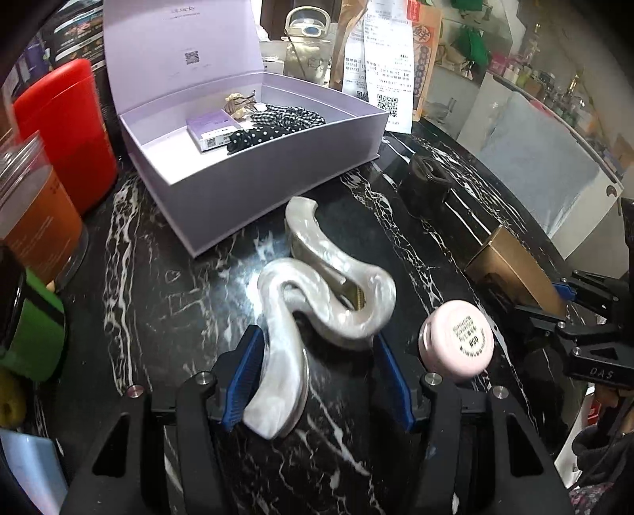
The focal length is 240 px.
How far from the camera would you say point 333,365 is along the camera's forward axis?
4.84 inches

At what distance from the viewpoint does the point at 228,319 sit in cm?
12.9

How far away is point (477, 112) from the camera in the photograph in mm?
1140

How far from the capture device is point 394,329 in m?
0.139

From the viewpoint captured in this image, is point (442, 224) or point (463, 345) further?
point (442, 224)

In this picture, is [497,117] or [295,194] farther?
[497,117]

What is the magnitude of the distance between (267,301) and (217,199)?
0.250 ft

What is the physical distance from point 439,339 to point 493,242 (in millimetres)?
87

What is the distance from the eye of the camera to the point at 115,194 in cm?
17.5

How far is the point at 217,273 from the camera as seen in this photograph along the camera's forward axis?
0.145m

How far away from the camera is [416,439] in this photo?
0.331 ft

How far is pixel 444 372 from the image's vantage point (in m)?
0.112

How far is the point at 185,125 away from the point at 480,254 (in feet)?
1.188

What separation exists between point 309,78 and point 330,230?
1.266 ft

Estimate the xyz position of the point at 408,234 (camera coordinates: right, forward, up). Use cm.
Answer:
(7.5, 18.7, 2.7)

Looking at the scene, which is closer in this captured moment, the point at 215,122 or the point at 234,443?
the point at 234,443

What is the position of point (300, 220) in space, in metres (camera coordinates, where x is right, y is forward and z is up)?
(-0.008, 0.130, 0.026)
